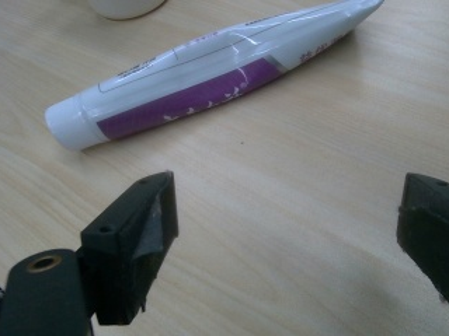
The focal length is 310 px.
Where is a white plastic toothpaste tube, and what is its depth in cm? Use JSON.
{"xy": [223, 65], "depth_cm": 17.2}
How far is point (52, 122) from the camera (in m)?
0.160
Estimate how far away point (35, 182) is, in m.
0.175
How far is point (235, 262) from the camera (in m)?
0.138
